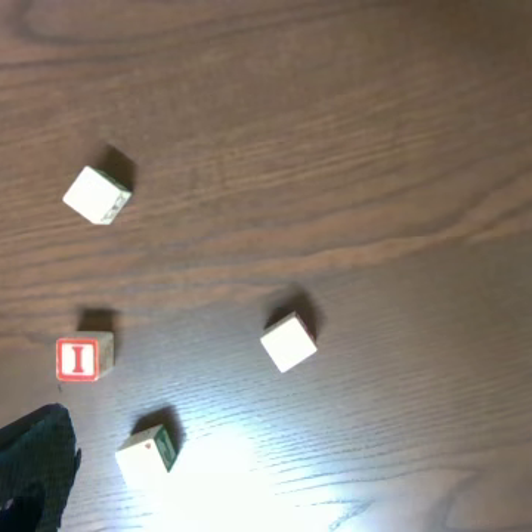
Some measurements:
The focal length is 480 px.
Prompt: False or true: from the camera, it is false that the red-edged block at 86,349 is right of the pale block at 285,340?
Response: true

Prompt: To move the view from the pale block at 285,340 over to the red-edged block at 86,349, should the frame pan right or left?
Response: left

